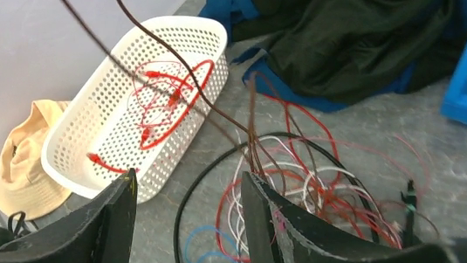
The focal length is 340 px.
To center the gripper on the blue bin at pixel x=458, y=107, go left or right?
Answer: right
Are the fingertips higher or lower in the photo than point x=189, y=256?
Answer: higher
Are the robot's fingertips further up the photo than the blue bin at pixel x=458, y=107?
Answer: no
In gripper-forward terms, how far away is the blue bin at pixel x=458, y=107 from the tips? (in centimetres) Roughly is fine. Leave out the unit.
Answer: 18
